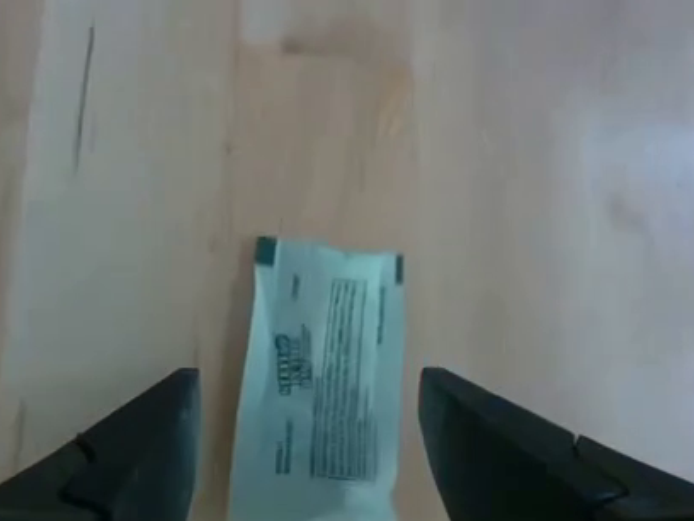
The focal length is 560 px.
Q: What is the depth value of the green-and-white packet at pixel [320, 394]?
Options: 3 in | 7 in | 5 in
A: 5 in
